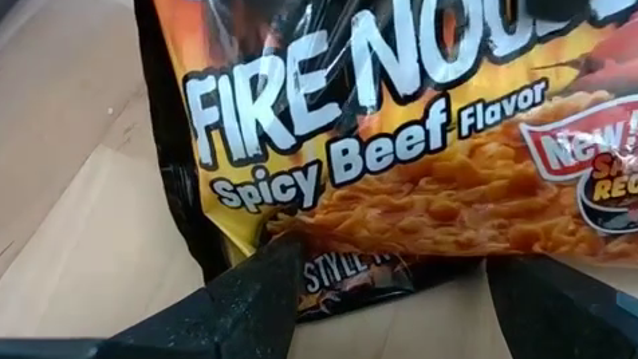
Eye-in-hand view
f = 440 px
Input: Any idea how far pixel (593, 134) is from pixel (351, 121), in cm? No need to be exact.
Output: I get 5 centimetres.
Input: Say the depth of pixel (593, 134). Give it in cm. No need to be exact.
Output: I'd estimate 8 centimetres.
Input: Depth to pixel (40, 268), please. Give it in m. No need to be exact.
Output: 0.11 metres.
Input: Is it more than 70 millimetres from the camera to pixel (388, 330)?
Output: Yep
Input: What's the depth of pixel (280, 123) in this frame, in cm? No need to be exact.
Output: Estimated at 8 centimetres.
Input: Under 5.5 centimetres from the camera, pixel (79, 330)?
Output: Nope
